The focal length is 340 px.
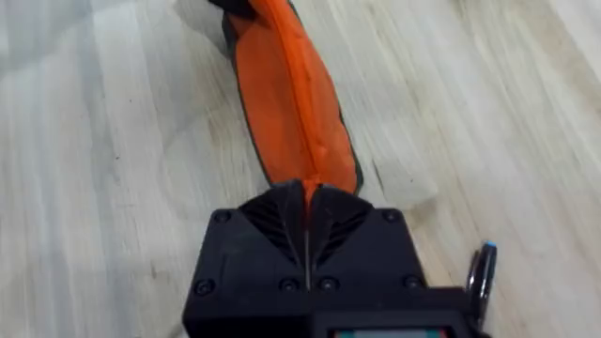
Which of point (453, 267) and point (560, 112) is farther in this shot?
point (560, 112)

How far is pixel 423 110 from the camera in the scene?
1.058 ft

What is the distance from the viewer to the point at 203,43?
1.158 feet

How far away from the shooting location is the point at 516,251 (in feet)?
0.94

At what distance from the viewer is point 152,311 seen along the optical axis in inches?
11.21

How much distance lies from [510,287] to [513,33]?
242 millimetres

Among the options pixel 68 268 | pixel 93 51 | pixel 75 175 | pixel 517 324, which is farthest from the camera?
pixel 93 51

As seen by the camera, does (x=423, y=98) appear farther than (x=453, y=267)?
Yes

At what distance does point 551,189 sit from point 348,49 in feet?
0.73

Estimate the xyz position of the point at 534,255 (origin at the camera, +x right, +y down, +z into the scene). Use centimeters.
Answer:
(19.0, 7.6, 28.4)

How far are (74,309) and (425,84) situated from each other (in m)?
0.37

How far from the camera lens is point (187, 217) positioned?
12.00 inches

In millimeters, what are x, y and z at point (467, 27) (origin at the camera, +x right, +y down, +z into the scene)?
(163, -137, 344)

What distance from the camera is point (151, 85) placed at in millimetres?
342

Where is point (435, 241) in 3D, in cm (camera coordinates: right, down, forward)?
(11.0, 6.6, 29.0)

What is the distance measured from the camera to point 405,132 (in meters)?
0.32

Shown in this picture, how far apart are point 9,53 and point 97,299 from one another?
0.28 m

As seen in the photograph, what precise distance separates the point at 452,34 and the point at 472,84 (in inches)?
2.25

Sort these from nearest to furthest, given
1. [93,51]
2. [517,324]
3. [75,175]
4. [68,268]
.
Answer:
[517,324], [68,268], [75,175], [93,51]

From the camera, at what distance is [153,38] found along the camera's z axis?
357 mm

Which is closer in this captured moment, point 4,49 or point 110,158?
point 110,158

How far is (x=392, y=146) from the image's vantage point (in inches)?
12.36

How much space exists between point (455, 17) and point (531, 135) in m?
0.14
